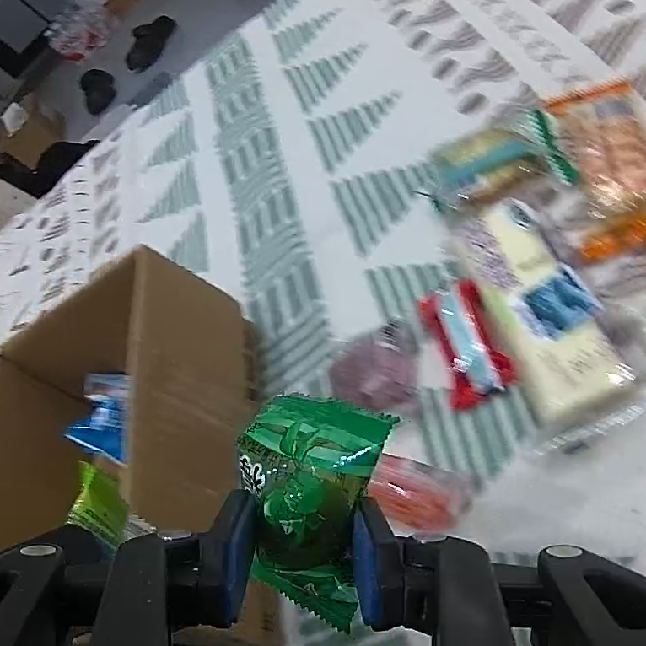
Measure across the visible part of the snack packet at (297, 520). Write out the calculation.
True size ≈ 4.5 cm
Edges: (282, 592), (324, 400)
Size in pixels = √((324 - 282)² + (592 - 400)²) = 197 px
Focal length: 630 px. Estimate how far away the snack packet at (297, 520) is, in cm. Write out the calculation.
Distance from the camera = focal length · true size / size in pixels = 630 · 4.5 / 197 = 14.4 cm
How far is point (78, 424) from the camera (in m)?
0.381
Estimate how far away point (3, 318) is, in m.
0.666
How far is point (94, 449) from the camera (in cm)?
37.9
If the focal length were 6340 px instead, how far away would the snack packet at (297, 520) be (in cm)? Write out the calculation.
Distance from the camera = focal length · true size / size in pixels = 6340 · 4.5 / 197 = 144.8 cm
